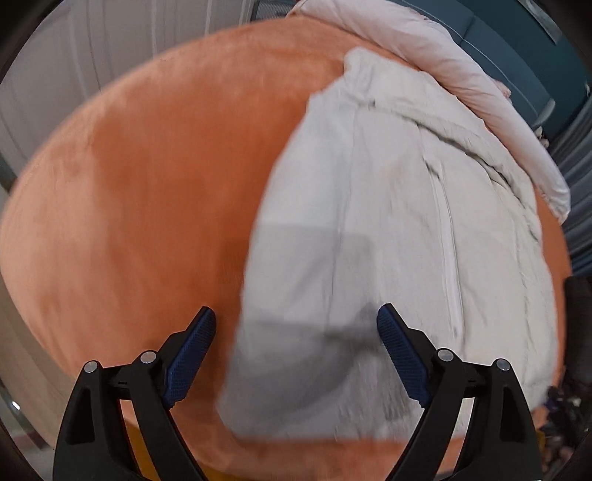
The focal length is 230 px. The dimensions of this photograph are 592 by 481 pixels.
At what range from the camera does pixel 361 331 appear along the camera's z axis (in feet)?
0.411

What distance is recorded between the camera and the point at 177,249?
0.458 feet

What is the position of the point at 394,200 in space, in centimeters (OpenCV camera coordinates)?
(7.7, -3.8, 16.8)

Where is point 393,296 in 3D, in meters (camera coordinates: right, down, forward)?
(0.062, 0.031, 0.136)

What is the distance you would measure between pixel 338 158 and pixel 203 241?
0.122m

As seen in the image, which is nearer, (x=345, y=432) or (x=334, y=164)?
(x=345, y=432)

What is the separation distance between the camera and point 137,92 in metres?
0.188

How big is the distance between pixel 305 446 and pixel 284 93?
348 millimetres

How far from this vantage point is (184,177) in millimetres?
161

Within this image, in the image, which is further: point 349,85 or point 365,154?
point 349,85

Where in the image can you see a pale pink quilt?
[444,63]

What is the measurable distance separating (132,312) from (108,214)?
0.265 ft

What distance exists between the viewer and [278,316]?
4.88 inches

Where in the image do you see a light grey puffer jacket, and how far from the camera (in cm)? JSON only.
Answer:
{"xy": [389, 229], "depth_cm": 15.6}

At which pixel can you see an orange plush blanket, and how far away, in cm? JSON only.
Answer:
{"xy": [148, 192], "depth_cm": 14.8}

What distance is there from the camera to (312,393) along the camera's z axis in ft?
0.366

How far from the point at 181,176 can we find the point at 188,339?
5.19 inches

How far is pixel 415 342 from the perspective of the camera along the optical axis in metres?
0.082

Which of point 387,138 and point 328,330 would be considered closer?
point 328,330

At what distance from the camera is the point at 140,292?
0.399ft
